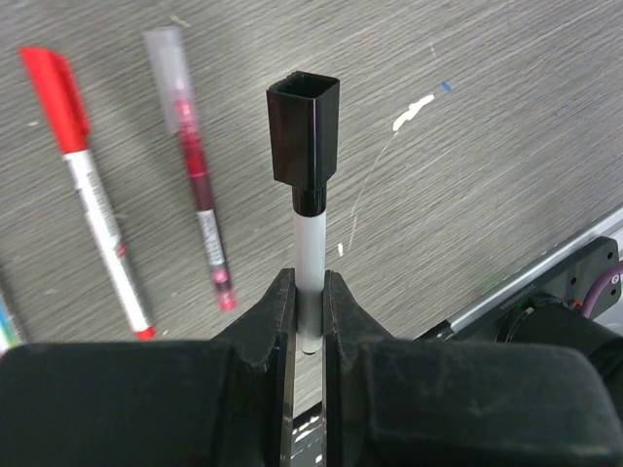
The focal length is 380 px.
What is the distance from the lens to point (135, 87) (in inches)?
6.75

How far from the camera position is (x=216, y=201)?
199 mm

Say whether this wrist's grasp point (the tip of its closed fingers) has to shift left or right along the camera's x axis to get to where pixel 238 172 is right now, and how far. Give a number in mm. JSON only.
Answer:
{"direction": "left", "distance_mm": 36}

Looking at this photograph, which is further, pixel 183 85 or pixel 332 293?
pixel 183 85

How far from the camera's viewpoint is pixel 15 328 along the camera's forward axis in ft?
0.588

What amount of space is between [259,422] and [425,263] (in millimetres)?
216

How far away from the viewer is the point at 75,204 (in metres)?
0.177

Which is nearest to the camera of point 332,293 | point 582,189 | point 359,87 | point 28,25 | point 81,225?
point 332,293

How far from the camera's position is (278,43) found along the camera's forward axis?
186mm

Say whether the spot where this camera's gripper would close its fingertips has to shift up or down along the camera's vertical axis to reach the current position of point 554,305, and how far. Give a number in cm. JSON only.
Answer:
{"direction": "down", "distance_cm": 3.5}

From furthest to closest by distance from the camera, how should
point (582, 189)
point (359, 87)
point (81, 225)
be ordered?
point (582, 189) > point (359, 87) > point (81, 225)

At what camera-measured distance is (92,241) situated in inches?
7.27

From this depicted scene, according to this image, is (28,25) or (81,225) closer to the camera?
(28,25)

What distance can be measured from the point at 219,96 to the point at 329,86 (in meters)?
0.117

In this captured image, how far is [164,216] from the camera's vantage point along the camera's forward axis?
0.193 m

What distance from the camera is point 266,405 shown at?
0.212 feet

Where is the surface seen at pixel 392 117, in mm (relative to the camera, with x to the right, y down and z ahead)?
(46, -68, 218)

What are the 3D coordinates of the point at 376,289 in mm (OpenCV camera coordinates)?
(42, 36, 252)

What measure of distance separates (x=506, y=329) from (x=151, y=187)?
0.868 ft

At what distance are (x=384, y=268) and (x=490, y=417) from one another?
22.1 cm

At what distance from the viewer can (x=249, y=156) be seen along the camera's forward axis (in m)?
0.198

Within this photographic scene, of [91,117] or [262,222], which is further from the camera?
[262,222]

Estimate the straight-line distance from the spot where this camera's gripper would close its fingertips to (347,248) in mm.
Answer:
89

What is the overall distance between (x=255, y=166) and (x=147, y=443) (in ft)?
0.589

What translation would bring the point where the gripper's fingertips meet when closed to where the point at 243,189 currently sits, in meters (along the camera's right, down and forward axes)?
(-0.034, -0.041, 0.053)

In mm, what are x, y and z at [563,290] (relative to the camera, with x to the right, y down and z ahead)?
(202, 45, 304)

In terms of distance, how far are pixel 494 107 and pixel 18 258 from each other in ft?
0.903
